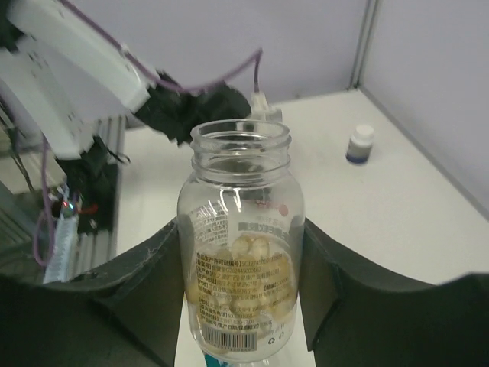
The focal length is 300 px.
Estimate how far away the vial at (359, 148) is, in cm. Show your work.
True size: about 8.7 cm
Edges: (356, 163), (365, 125)
Size in the image = sqrt((365 - 356)^2 + (163 - 125)^2) = 39 px
Distance = focal length * true size / size in the image = 300 * 8.7 / 39 = 66.9 cm
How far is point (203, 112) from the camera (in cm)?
44.3
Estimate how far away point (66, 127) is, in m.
0.495
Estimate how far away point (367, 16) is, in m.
0.812
